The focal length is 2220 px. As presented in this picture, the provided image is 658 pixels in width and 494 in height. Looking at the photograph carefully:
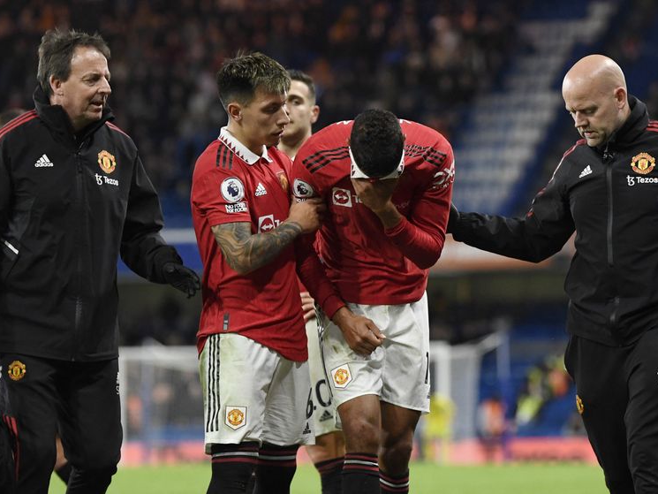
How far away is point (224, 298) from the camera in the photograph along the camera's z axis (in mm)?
11494

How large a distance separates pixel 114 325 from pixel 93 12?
41150 mm

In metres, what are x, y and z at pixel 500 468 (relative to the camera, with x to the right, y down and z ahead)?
(2.34, 3.03, 30.35)

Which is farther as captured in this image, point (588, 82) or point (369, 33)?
point (369, 33)

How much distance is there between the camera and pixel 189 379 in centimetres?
3376

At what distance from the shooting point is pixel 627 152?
12010mm

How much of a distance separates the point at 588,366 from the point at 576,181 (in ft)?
3.42

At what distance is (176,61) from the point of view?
167ft

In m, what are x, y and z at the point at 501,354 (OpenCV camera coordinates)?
(3.17, 1.98, 40.86)

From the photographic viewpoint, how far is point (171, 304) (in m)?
45.1

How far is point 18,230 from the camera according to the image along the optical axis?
1140 cm

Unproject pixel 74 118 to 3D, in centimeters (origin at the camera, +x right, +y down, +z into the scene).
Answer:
(-135, -68, 1175)

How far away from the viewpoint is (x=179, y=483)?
25021mm

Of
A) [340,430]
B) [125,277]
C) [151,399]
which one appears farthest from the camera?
[125,277]

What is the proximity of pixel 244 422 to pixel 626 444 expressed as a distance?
2172 millimetres

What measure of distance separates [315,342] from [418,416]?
2589 millimetres

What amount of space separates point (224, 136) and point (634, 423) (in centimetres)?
261

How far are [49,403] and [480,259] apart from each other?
31485 millimetres

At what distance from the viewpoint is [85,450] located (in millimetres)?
11598

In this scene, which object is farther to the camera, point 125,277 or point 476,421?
point 125,277

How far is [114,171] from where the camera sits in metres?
12.0

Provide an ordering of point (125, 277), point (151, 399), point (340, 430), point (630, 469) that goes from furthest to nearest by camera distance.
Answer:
point (125, 277) → point (151, 399) → point (340, 430) → point (630, 469)

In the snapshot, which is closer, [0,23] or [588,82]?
[588,82]
